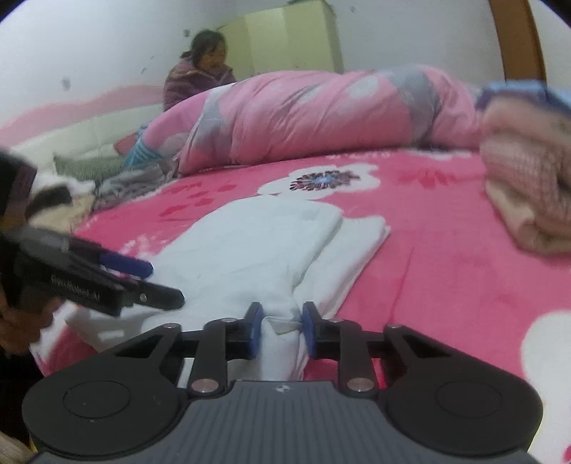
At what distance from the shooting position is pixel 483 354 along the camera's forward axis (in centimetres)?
11.8

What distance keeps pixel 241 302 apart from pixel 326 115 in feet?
2.011

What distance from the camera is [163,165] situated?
804 mm

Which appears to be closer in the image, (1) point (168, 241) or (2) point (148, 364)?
(2) point (148, 364)

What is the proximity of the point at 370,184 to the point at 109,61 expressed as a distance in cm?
174.7

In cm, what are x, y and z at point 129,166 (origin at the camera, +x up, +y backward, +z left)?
(32.4, -90.5, 59.4)

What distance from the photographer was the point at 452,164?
49.1cm

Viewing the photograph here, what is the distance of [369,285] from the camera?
207 mm

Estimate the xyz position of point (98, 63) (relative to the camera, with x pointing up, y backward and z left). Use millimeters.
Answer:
(1124, -1052, 1105)

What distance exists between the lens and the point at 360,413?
4.8 centimetres

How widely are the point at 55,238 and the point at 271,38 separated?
2.244 m

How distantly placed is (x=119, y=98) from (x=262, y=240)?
5.388ft

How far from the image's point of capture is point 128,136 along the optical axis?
123.9 cm

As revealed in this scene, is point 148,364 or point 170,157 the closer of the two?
point 148,364

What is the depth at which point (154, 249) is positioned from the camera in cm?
35.2

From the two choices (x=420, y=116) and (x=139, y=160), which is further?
(x=139, y=160)

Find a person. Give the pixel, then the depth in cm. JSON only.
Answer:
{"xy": [200, 68], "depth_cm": 98.2}

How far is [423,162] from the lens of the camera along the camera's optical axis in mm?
526
